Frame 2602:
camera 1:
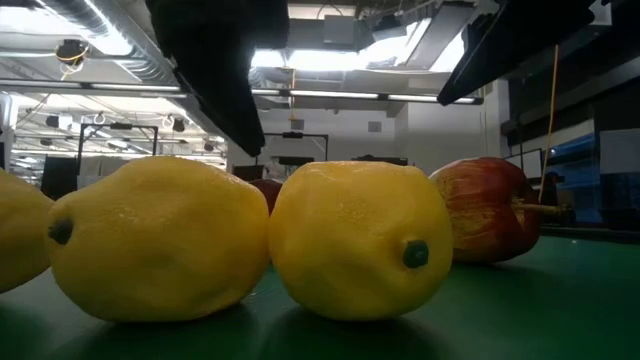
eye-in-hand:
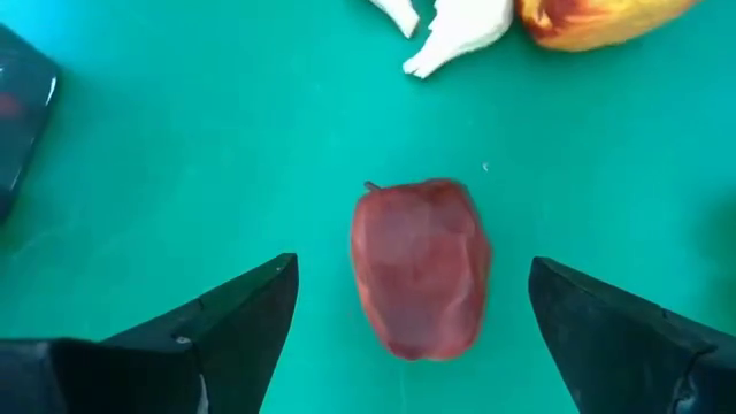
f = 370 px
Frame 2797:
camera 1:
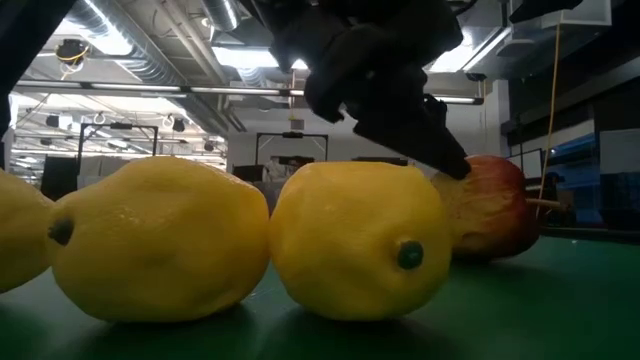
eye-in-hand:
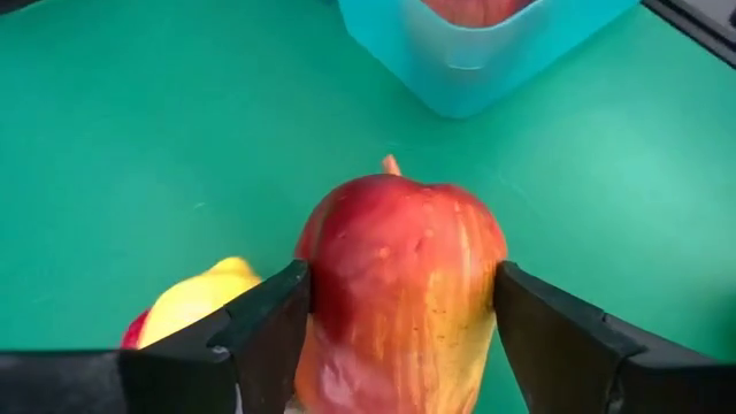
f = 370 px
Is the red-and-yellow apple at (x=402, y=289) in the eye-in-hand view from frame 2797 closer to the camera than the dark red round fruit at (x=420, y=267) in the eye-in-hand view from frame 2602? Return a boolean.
True
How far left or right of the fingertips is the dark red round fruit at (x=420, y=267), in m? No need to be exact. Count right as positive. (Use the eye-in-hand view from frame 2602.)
0.01
